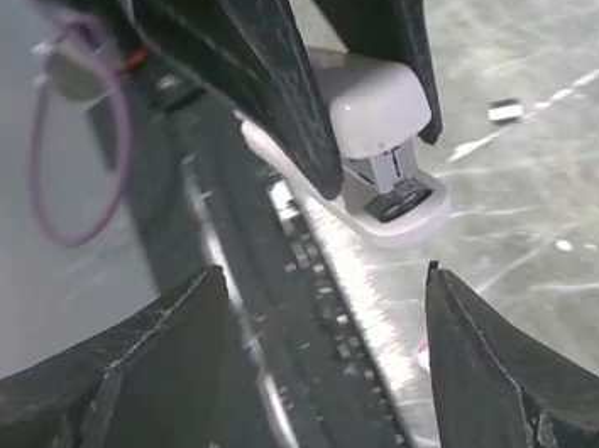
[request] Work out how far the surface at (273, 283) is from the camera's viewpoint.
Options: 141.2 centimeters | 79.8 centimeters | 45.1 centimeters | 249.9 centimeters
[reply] 45.1 centimeters
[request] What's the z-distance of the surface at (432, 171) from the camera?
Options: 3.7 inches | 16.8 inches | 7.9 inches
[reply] 16.8 inches
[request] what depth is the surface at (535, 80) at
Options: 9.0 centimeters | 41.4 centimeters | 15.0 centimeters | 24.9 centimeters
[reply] 41.4 centimeters
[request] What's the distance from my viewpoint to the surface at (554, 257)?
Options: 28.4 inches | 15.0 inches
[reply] 15.0 inches
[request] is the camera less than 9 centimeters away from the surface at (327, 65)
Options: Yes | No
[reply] No
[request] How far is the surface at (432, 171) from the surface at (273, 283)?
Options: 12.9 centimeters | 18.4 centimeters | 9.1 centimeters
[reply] 12.9 centimeters
